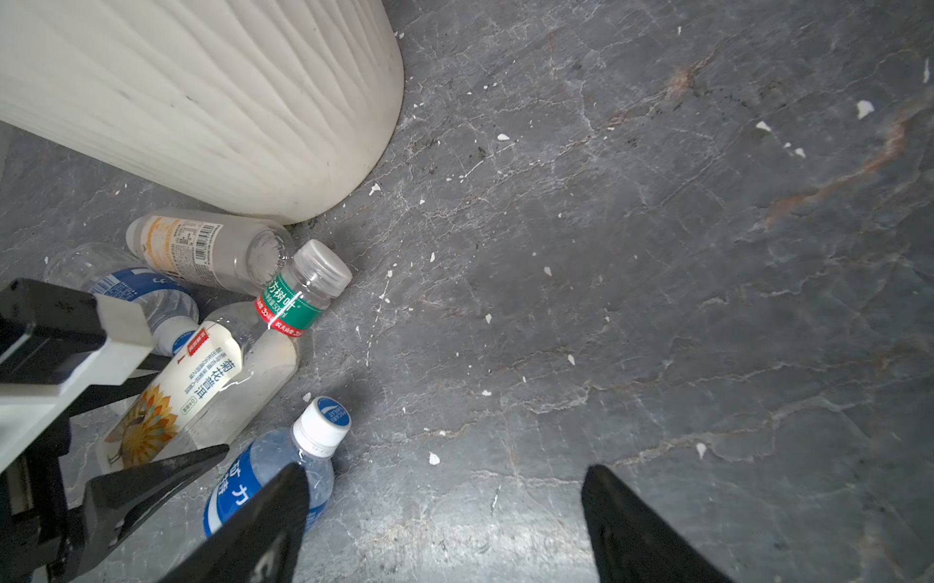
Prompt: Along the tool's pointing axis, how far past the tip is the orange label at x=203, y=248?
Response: 17.1 cm

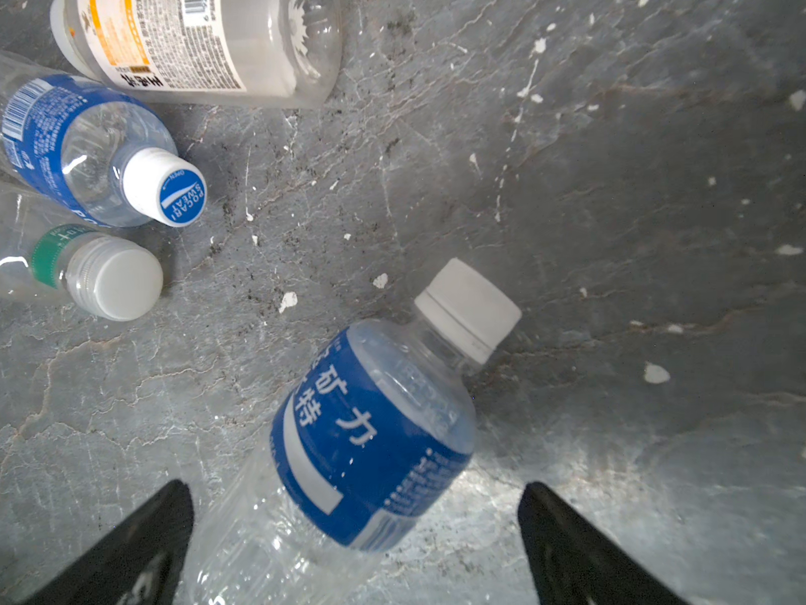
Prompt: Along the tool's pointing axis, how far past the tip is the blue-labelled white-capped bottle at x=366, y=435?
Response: 1.0 cm

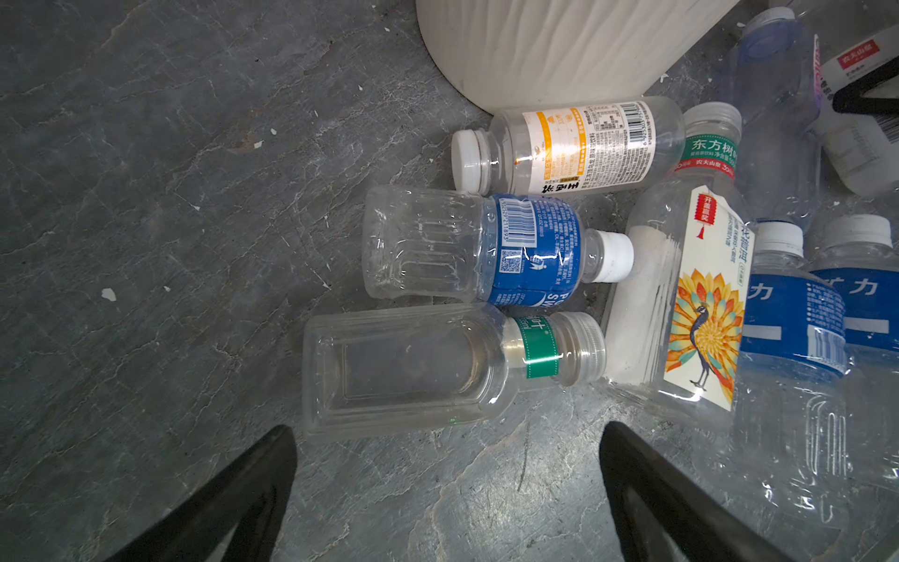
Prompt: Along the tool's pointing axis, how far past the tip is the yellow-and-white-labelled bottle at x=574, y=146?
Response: 13.9 cm

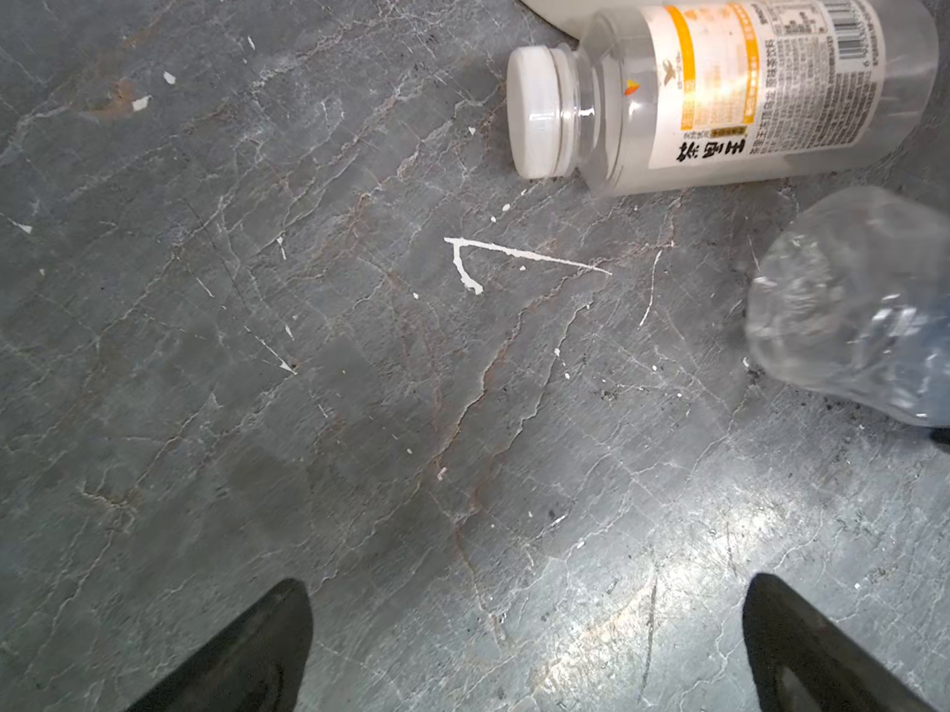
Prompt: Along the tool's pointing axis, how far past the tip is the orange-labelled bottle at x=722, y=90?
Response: 10.2 cm

